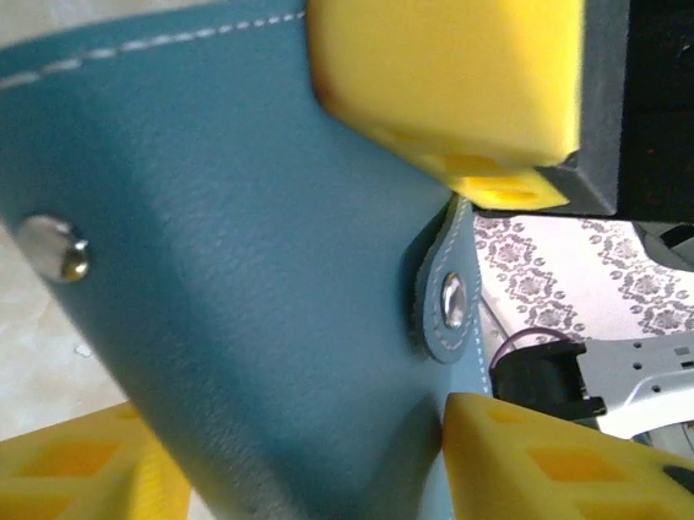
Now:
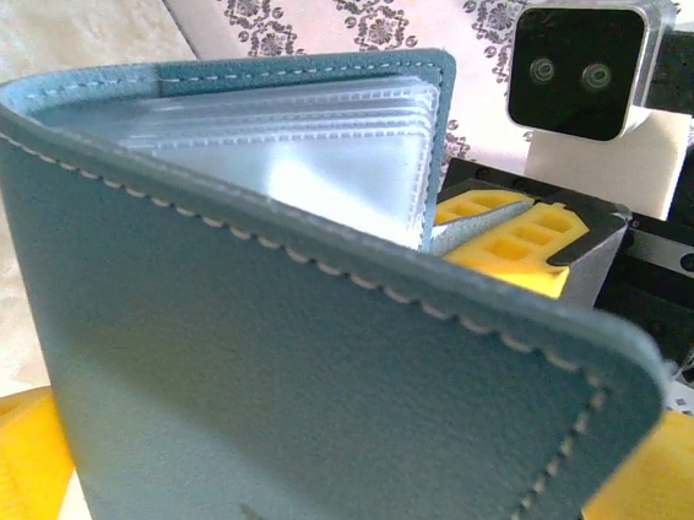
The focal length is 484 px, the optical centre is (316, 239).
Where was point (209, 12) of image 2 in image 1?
out of view
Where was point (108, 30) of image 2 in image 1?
out of view
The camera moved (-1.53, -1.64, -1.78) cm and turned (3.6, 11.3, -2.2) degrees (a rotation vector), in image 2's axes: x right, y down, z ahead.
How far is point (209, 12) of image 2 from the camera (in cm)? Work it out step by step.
Same point in image 1: out of view, so can't triangulate
Depth by eye ≈ 64.3 cm
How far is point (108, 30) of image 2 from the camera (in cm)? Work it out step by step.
Same point in image 1: out of view, so can't triangulate
Depth by eye ≈ 44.5 cm
